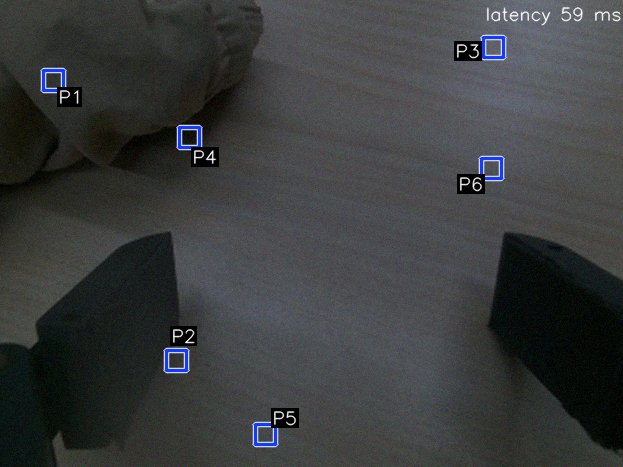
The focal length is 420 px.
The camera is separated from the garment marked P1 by 4.1 inches.
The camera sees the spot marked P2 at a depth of 3.9 inches.
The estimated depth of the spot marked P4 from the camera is 5.2 inches.
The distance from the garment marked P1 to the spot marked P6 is 4.9 inches.
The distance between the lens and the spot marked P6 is 5.1 inches.
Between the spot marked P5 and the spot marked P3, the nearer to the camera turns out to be the spot marked P5.
